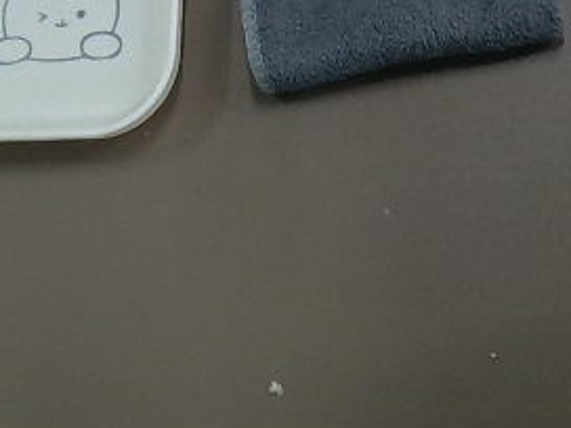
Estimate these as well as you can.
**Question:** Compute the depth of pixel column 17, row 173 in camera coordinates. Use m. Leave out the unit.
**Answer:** 0.424

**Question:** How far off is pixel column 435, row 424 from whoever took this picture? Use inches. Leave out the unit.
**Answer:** 13.8

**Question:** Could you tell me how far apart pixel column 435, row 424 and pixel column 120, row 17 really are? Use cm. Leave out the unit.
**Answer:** 21.1

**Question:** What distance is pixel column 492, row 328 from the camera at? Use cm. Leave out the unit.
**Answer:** 35.0

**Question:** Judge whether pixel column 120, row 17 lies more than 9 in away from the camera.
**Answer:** yes

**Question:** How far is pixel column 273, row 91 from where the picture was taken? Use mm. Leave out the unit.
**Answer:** 386

